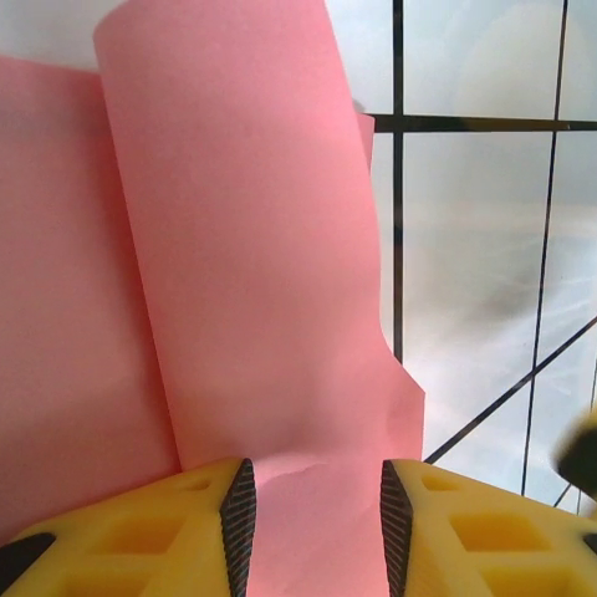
The separation between the fingertips and the pink paper seen at (239, 146) measures sixty-three millimetres.
